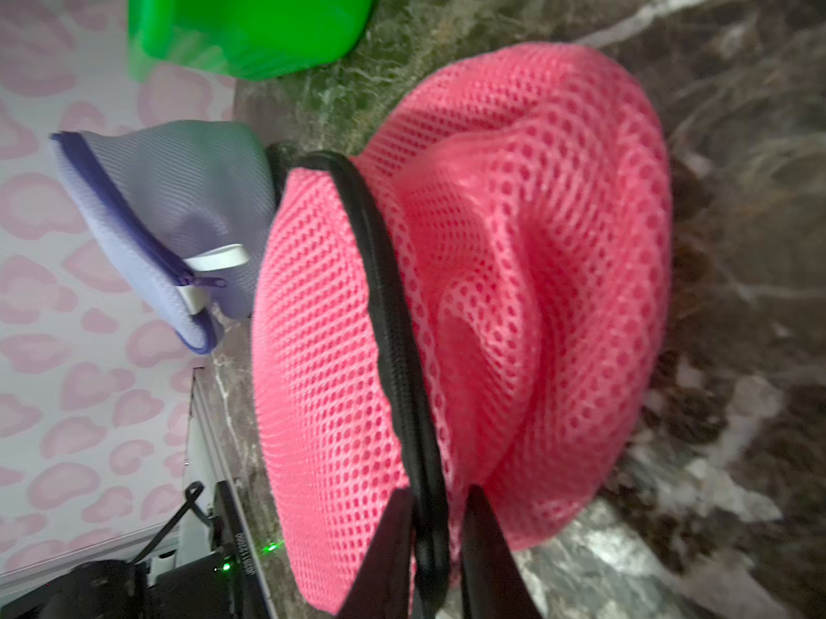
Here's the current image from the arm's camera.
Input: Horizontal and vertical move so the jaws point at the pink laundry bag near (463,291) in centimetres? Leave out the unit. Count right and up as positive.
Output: [0.7, 5.5]
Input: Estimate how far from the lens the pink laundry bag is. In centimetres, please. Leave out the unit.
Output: 8.2
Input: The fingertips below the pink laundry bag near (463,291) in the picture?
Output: yes
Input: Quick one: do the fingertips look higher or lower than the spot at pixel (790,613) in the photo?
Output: higher
